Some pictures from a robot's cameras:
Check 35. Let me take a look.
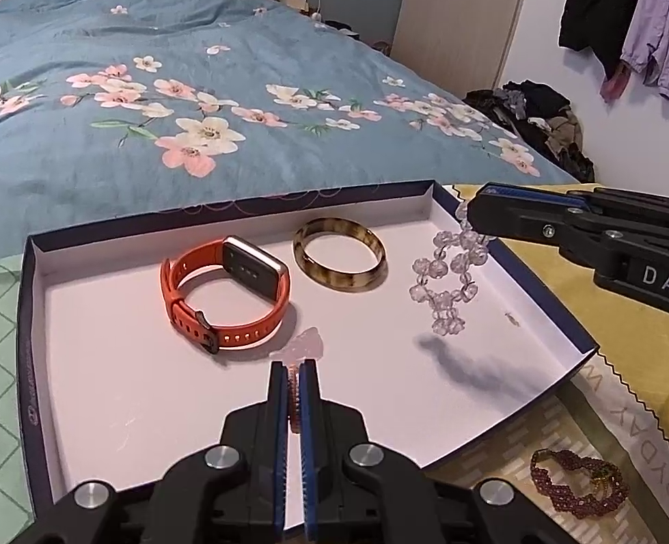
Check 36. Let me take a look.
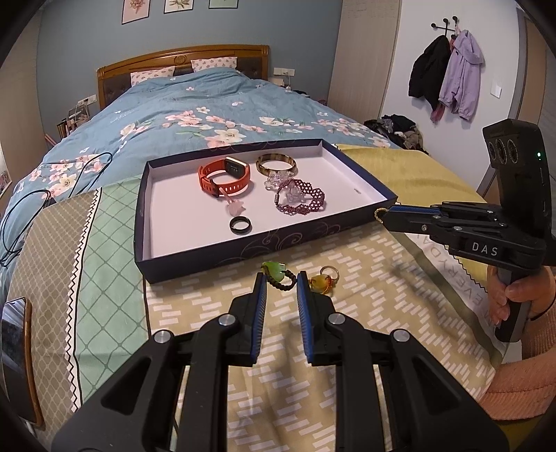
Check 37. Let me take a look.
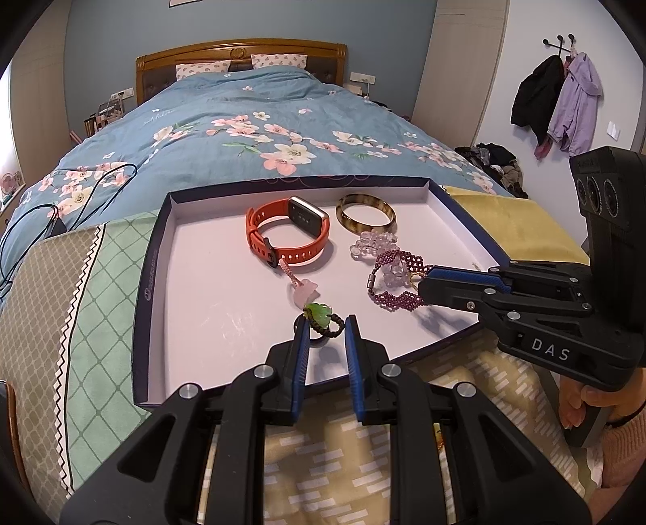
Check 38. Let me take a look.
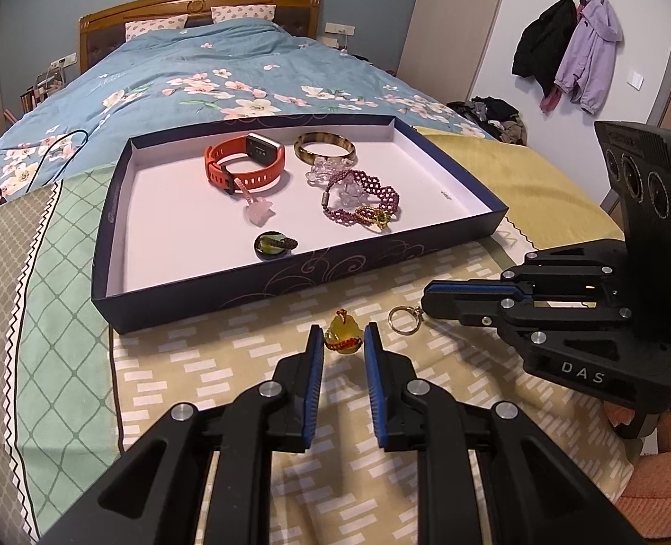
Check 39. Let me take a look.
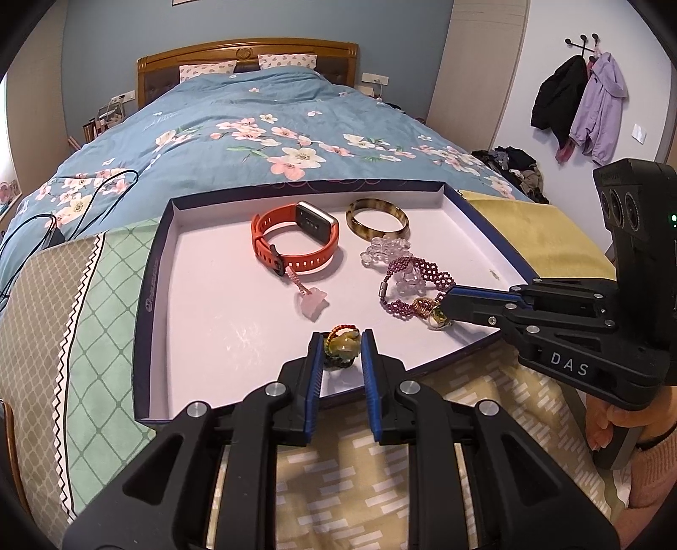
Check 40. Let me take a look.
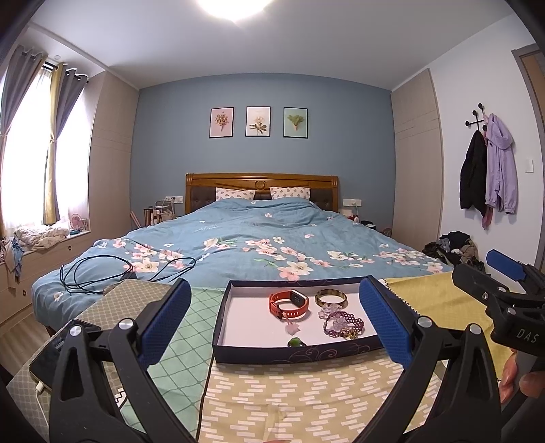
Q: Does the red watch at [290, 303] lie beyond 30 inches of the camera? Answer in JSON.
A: {"answer": false}
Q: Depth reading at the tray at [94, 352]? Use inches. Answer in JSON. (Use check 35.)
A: {"answer_in": 7.3}
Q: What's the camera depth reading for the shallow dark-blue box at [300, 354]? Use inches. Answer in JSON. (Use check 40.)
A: {"answer_in": 8.3}
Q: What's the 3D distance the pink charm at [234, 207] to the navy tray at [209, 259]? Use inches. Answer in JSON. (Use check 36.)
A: {"answer_in": 3.2}
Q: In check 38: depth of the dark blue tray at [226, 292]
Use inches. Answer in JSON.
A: {"answer_in": 5.5}
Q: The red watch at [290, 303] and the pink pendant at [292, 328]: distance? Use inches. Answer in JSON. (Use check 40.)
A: {"answer_in": 3.1}
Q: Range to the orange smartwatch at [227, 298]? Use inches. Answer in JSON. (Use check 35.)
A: {"answer_in": 9.1}
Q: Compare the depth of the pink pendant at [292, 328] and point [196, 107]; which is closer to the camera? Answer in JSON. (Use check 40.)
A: {"answer": "pink pendant at [292, 328]"}
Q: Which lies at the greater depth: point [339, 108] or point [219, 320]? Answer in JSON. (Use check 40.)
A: {"answer": "point [339, 108]"}
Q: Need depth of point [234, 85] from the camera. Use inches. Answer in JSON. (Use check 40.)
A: {"answer_in": 89.2}
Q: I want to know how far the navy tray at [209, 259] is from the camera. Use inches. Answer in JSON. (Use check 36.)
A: {"answer_in": 6.8}
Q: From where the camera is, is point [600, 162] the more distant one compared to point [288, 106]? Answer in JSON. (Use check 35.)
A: {"answer": true}
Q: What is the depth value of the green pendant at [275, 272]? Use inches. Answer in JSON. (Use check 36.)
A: {"answer_in": 5.1}
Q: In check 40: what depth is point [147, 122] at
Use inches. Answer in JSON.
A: {"answer_in": 90.2}
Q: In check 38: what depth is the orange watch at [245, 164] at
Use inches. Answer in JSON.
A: {"answer_in": 9.5}
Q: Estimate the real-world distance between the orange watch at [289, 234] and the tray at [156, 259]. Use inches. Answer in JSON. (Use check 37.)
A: {"answer_in": 4.5}
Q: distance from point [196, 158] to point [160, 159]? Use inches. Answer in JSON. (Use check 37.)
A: {"answer_in": 3.8}
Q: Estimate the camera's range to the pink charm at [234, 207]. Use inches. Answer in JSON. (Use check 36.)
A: {"answer_in": 9.3}
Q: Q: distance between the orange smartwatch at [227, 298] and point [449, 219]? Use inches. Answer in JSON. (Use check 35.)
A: {"answer_in": 7.4}
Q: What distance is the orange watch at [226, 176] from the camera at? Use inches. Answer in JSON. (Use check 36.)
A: {"answer_in": 11.5}
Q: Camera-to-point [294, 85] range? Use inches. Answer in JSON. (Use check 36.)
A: {"answer_in": 84.5}
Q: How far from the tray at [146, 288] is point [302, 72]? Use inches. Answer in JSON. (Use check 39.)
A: {"answer_in": 74.5}
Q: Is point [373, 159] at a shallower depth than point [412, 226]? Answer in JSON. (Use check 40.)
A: {"answer": false}
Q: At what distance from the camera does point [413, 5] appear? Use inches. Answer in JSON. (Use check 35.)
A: {"answer_in": 85.8}
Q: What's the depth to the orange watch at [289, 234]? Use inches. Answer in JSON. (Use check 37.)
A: {"answer_in": 8.5}
